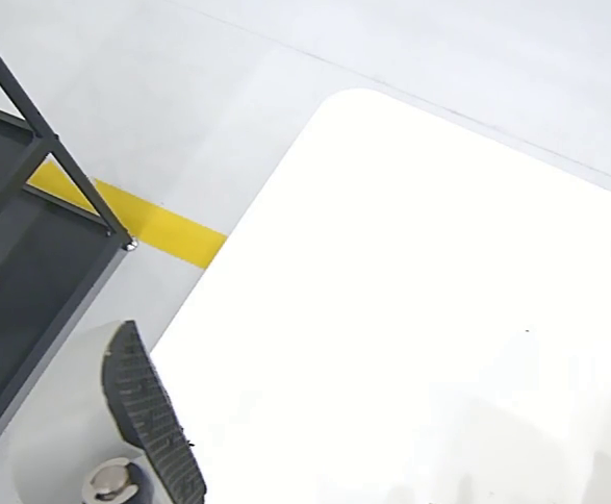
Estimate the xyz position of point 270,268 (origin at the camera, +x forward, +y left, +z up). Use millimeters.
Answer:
(476, 32, -16)

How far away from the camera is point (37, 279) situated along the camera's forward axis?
1159 millimetres

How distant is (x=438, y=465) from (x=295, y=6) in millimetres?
1528

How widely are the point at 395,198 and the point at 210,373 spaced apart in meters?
0.245

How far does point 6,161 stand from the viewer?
0.927 meters

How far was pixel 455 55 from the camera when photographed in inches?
59.20

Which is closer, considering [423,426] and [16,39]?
[423,426]

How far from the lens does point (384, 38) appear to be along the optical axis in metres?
1.544

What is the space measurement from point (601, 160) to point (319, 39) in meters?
0.857

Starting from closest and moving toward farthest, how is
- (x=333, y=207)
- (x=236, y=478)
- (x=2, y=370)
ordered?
(x=236, y=478) → (x=333, y=207) → (x=2, y=370)

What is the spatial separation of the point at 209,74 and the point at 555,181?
1.171 meters

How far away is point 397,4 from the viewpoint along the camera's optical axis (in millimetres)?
1612

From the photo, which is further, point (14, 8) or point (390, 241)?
point (14, 8)

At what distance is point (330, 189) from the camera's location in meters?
0.519

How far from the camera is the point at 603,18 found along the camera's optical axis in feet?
5.122

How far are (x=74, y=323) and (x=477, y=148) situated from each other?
95.0 cm

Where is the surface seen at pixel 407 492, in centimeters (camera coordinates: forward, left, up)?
(36.8, -8.0, -19.1)

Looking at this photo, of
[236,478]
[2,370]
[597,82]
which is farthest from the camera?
[597,82]

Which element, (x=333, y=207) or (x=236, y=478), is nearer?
(x=236, y=478)

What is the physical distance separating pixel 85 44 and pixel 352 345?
145.5 cm

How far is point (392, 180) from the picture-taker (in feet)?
1.709

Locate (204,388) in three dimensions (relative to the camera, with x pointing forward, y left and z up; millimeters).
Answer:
(421, 86, -114)

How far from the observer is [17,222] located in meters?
1.242
